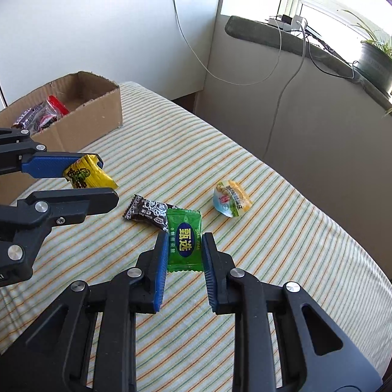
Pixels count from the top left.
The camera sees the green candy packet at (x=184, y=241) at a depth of 0.117 m.
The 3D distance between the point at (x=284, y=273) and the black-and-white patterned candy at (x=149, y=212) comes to 0.146 m.
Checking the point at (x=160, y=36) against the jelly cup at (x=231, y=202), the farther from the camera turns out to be the point at (x=160, y=36).
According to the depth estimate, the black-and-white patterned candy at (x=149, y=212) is 0.166 m from the camera.
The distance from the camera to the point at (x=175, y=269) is 0.112 m.
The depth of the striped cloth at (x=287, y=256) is 0.170 m.
